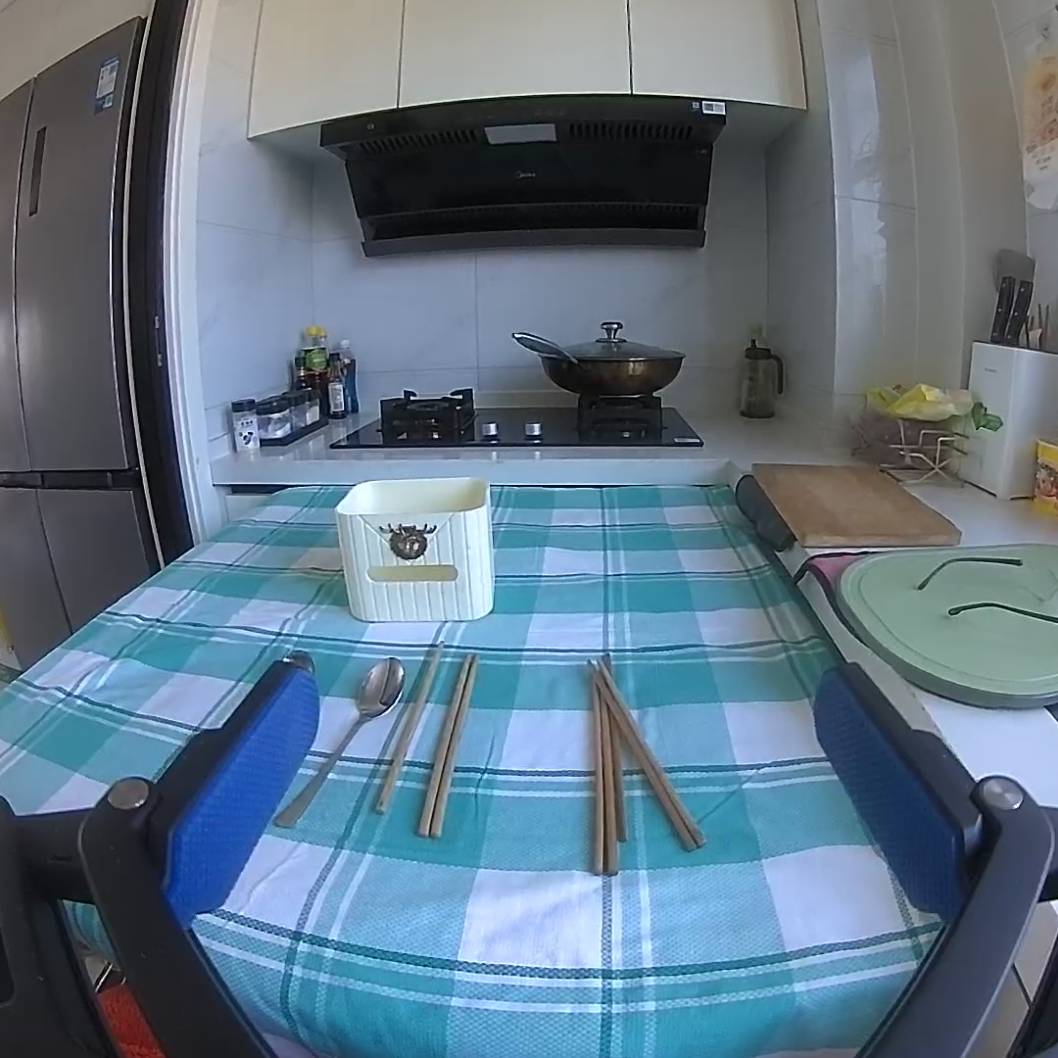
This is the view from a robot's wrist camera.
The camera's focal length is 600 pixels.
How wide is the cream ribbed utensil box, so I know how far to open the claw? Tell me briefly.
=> About 15.7 centimeters across.
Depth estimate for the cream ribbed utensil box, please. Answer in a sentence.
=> It's 59.2 centimeters away.
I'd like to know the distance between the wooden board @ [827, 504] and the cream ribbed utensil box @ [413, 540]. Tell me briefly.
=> Just about 50.8 centimeters.
